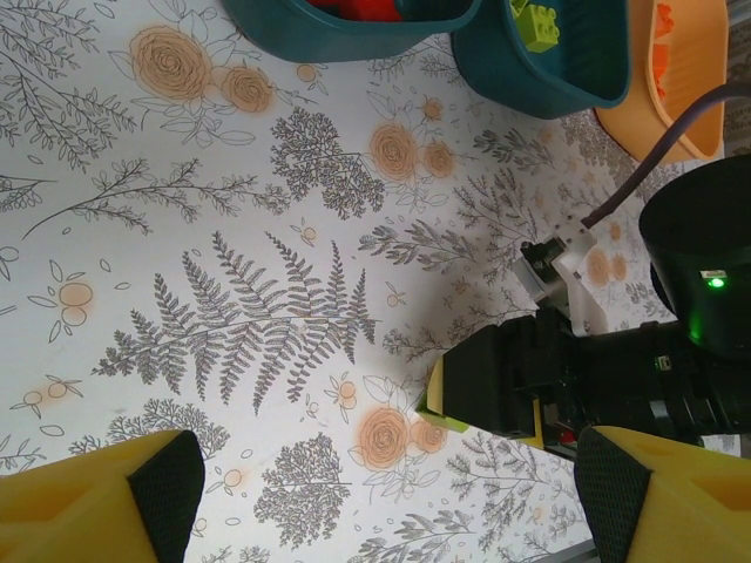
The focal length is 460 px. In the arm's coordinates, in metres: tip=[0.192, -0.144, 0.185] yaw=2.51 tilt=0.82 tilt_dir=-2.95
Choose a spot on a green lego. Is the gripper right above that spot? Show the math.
Green lego: at (535, 22)
Going straight down, the gripper lands at: (189, 383)
Error right in the picture ≈ 0.268 m
Error up in the picture ≈ 0.289 m
Picture right, in the arm's axes = (cos(yaw), sin(yaw)) = (cos(2.51), sin(2.51)) = (-0.807, 0.590)
Picture up, in the arm's axes = (-sin(yaw), cos(yaw)) = (-0.590, -0.807)
Move = error right * picture right + error up * picture up = 0.268 * (-0.807, 0.590) + 0.289 * (-0.590, -0.807) = (-0.387, -0.075) m
New position = tip + move = (0.192, -0.144) + (-0.387, -0.075) = (-0.195, -0.219) m
Distance to move = sqrt((-0.387)^2 + (-0.075)^2) = 0.394 m
Lined up (within 0.02 m)? 0.394 >= 0.02, so no
